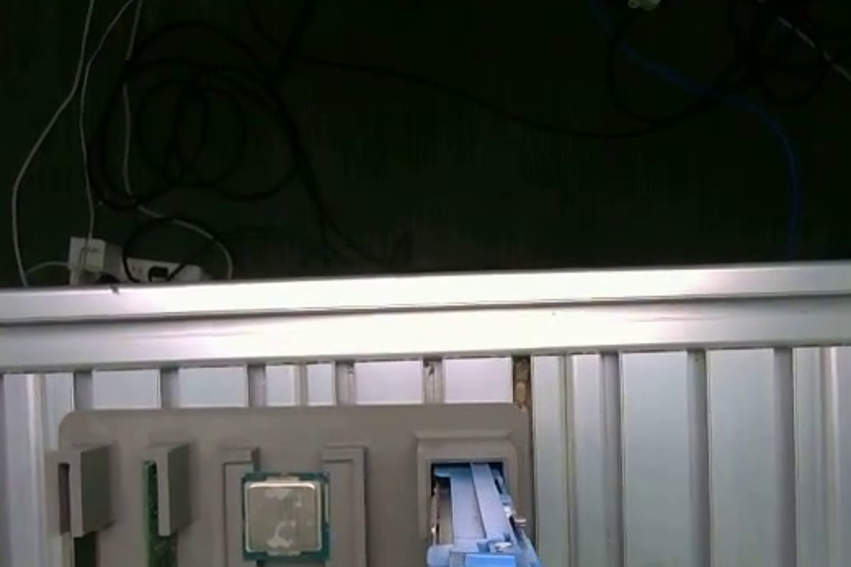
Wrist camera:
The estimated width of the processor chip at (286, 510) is 3cm.
